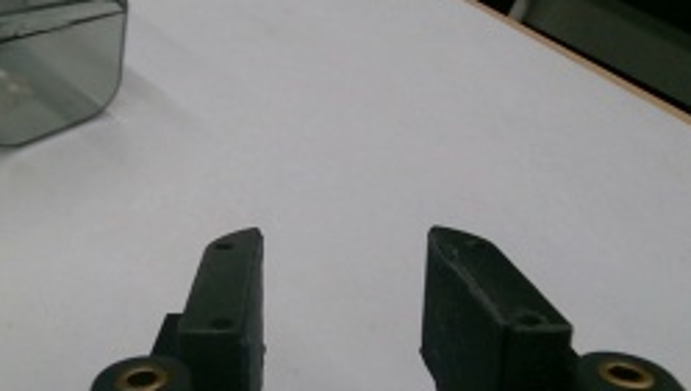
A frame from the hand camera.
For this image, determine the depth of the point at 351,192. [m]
roughly 0.25 metres
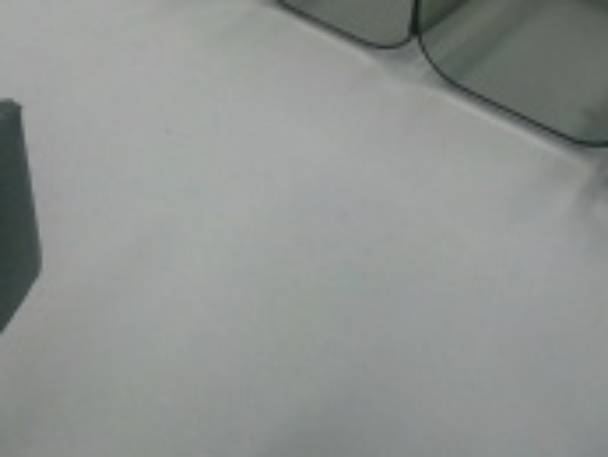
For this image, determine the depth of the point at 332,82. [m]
roughly 0.20 metres
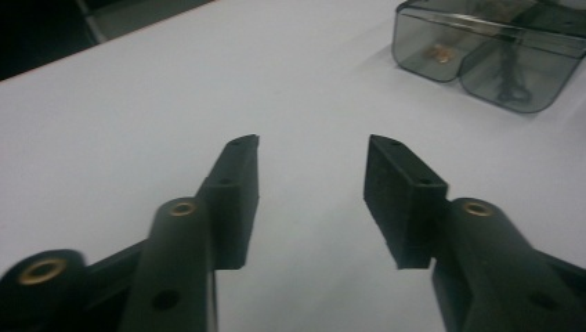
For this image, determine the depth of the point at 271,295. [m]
roughly 0.14 metres
